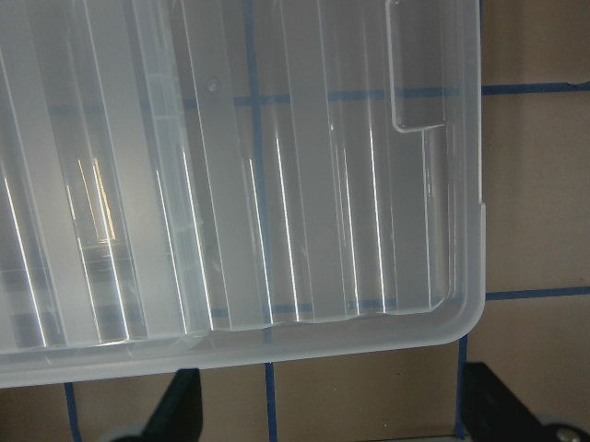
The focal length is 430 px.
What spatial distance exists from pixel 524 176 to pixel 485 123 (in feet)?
0.252

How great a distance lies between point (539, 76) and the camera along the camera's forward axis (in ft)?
1.519

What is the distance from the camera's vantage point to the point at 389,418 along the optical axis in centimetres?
54.8

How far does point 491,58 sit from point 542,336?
34.1 centimetres

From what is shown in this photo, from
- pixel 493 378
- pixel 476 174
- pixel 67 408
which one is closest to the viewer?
pixel 493 378

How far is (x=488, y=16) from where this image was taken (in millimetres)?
448

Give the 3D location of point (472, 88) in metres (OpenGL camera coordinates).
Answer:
(0.115, 0.087, -0.281)

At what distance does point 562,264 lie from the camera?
1.678 ft

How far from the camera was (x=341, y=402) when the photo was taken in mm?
541

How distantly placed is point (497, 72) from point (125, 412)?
23.16 inches

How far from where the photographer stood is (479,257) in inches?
11.81

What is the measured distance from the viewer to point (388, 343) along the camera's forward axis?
324 millimetres

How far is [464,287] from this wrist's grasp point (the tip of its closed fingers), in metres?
0.185

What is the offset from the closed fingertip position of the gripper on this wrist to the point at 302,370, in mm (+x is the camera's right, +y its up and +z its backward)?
(-4, -127, -369)

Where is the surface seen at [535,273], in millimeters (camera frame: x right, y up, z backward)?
(285, -62, -513)

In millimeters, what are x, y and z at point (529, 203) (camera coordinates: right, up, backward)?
(268, 20, -494)

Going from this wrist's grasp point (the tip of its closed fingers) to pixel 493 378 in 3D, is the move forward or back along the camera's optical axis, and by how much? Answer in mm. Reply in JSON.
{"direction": "back", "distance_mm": 29}

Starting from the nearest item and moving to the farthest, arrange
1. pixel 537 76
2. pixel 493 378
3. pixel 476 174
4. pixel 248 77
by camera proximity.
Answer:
pixel 493 378 < pixel 476 174 < pixel 248 77 < pixel 537 76

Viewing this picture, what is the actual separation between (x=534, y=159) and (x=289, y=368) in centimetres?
37.7

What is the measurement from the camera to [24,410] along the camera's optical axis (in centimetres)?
52.4

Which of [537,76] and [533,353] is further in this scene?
[533,353]

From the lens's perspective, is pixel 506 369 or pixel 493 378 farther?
pixel 506 369

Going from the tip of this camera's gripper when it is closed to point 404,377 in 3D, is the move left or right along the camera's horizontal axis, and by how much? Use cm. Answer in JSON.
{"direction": "right", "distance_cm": 12.3}

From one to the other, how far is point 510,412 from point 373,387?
45.5 centimetres

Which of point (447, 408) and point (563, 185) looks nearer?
point (563, 185)

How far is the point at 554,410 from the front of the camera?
0.555 meters

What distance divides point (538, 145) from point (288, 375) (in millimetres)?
398
